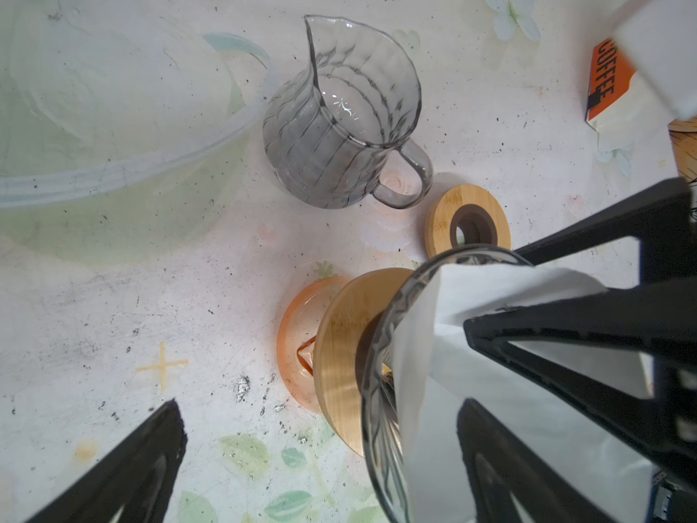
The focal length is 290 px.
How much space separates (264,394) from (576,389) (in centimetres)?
19.7

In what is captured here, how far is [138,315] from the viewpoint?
19.9 cm

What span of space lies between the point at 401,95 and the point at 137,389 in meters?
0.27

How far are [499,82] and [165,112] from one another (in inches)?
15.02

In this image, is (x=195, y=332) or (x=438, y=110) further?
(x=438, y=110)

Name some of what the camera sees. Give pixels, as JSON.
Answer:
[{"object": "clear glass dripper", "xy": [380, 362]}, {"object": "grey glass pitcher", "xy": [344, 126]}, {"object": "clear plastic bowl", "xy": [50, 181]}]

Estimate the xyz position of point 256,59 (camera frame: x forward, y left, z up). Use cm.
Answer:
(24.9, 8.2, 16.7)

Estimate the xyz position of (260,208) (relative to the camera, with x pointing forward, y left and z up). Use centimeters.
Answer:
(24.1, 7.5, 4.2)

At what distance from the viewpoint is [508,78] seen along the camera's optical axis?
1.264ft

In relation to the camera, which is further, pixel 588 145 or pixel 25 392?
pixel 588 145

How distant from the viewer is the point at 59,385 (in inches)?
7.00

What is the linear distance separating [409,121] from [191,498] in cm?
29.0

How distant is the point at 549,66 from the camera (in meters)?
0.42

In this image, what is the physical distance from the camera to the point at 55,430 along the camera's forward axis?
176mm

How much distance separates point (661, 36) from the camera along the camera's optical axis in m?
0.07

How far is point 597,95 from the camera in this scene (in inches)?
17.30

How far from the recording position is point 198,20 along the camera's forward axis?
0.23 meters

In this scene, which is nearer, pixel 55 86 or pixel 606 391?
pixel 606 391
